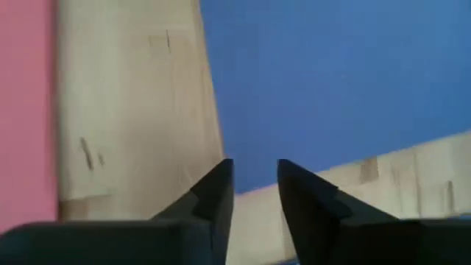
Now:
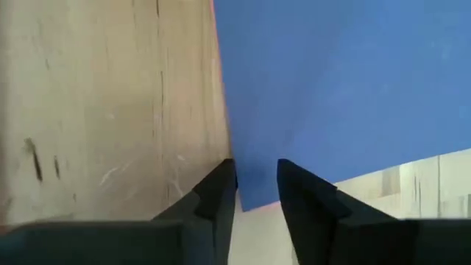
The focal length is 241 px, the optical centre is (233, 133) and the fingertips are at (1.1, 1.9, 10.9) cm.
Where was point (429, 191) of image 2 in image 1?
[407, 179]
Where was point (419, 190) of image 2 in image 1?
[398, 178]
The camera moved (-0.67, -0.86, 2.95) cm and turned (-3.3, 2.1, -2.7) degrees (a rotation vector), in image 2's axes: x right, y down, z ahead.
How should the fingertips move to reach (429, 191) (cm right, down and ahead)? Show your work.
In image 1: (407, 179)
Lens distortion: small
Without the rotation = (407, 179) rotated by (3.3, -2.1, 2.7) degrees = (390, 171)
Shift in x = 390 - 429 = -39 px
Pixels from centre = 390 - 233 = 157 px
Depth = (focal length * move right - pixels from centre * move ahead) / shift = (241 * (-0.67) - 157 * 2.95) / (-39) = (-161.47 - 463.15) / (-39) = -624.62 / (-39) = 16.0 cm
Right of the camera ~ 13.2 cm
Down from the camera ~ 3.9 cm
Offset = (right, down, depth) - fingertips = (13.2, 3.9, 16.0) - (1.1, 1.9, 10.9) = (12.1, 2.0, 5.1) cm
Between the fingers? no
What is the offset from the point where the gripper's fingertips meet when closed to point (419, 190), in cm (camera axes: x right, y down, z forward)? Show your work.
In image 1: (398, 178)
Lens distortion: small
Without the rotation = (398, 178) rotated by (3.3, -2.1, 2.7) degrees = (382, 170)
Shift in x = 382 - 419 = -37 px
Pixels from centre = 382 - 233 = 149 px
Depth = (focal length * move right - pixels from centre * move ahead) / shift = (241 * (-0.67) - 149 * 2.95) / (-37) = (-161.47 - 439.55) / (-37) = -601.02 / (-37) = 16.2 cm
Right of the camera ~ 12.7 cm
Down from the camera ~ 3.9 cm
Offset = (right, down, depth) - fingertips = (12.7, 3.9, 16.2) - (1.1, 1.9, 10.9) = (11.6, 2.0, 5.3) cm
Between the fingers? no
